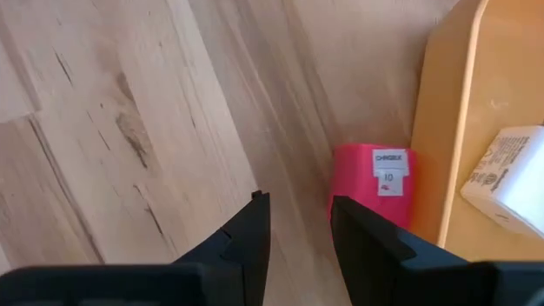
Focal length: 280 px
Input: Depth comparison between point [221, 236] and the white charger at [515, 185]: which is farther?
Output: white charger at [515, 185]
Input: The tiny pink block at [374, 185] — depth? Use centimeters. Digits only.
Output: 12.9
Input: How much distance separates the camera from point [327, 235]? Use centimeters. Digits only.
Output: 15.1
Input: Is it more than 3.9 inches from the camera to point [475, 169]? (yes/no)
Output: yes
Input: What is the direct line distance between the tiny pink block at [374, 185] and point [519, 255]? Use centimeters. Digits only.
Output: 10.9
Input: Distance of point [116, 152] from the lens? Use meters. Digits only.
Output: 0.143
